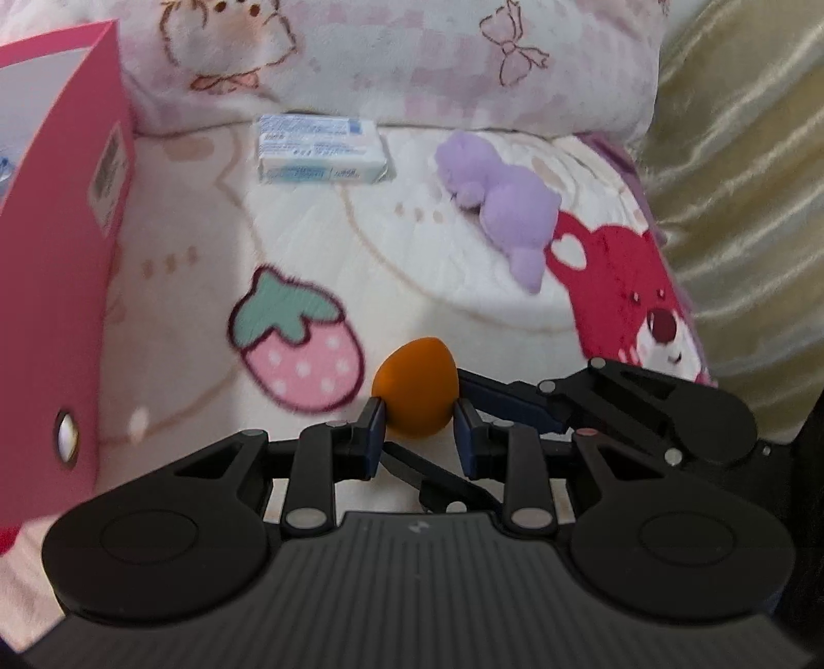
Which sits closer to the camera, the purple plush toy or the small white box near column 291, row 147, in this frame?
The small white box.
